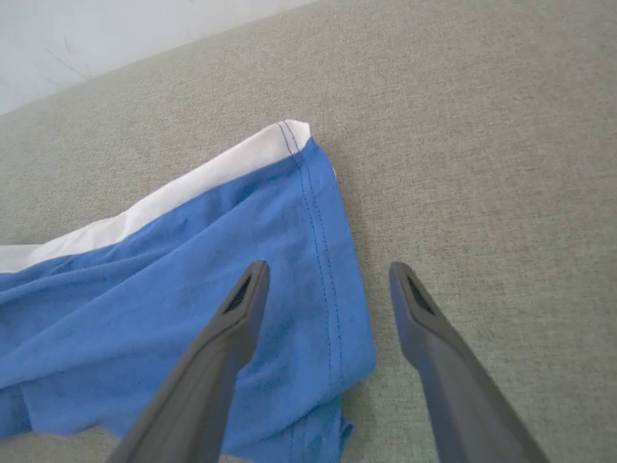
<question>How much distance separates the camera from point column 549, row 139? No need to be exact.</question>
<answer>About 16 cm.</answer>
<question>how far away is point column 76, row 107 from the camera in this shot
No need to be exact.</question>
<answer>About 35 cm.</answer>
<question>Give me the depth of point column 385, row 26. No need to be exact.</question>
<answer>About 24 cm.</answer>
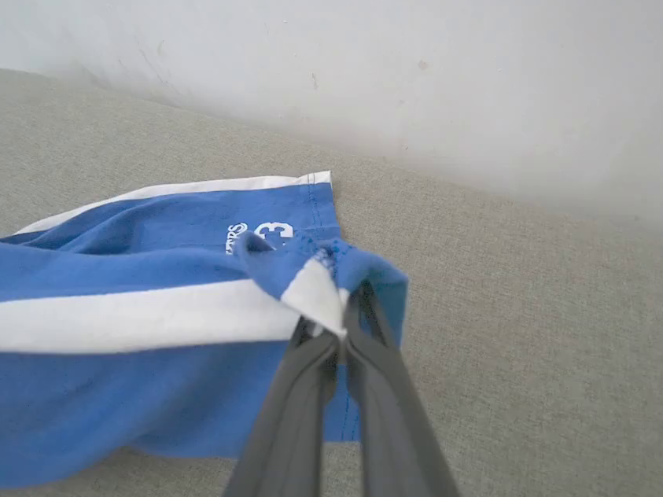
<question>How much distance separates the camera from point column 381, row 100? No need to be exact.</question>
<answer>About 44 cm.</answer>
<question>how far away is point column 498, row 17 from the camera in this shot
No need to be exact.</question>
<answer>About 32 cm.</answer>
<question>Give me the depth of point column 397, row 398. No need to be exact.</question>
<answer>About 7 cm.</answer>
